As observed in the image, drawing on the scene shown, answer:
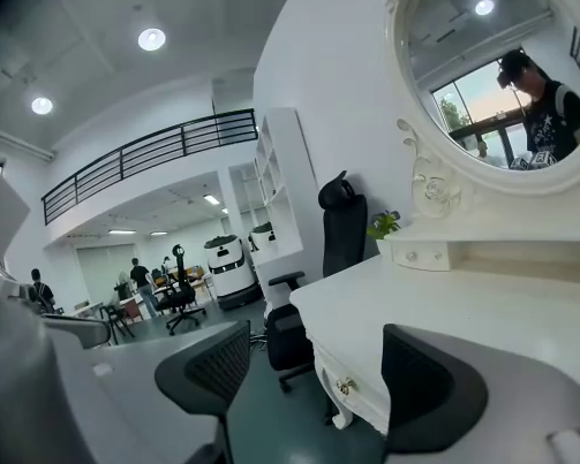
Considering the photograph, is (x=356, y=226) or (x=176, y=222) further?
(x=176, y=222)

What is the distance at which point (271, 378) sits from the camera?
0.97 metres

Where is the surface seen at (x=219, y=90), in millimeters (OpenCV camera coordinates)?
(-1708, -3245, 3370)

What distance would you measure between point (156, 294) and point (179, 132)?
3069 millimetres

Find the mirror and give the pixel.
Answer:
(504, 67)

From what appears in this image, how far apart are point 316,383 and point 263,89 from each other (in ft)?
10.87

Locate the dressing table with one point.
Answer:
(504, 325)

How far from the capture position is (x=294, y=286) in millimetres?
1131

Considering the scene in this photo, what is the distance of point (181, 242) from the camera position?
170.65 inches

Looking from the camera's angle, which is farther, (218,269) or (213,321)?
(218,269)

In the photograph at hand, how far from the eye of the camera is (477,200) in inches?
10.33

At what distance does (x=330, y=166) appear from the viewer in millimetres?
1046

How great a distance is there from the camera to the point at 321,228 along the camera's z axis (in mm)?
1289

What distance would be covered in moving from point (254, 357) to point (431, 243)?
4.914ft

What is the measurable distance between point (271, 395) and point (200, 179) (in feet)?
11.80

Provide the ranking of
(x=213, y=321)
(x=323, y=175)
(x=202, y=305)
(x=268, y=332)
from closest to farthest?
1. (x=268, y=332)
2. (x=323, y=175)
3. (x=213, y=321)
4. (x=202, y=305)

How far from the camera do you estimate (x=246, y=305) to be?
240.4cm

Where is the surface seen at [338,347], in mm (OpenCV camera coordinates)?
(70, 178, 230)

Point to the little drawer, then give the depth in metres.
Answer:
(424, 256), 0.333 metres

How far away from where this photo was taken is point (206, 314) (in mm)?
2455
